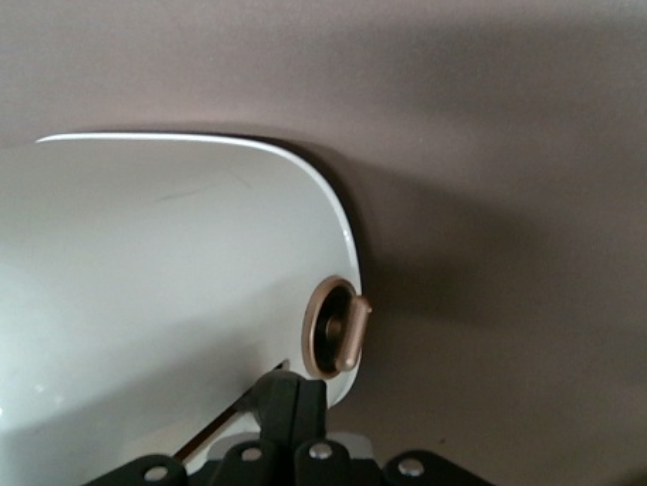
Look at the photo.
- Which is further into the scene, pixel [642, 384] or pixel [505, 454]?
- Pixel [505, 454].
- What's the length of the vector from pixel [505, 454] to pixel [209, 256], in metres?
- 0.163 m.
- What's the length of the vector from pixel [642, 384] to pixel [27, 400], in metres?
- 0.202 m.
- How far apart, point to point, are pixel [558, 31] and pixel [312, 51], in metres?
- 0.098 m.
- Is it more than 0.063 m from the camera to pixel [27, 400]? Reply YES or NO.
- YES.
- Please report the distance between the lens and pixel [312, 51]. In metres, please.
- 0.227 m.
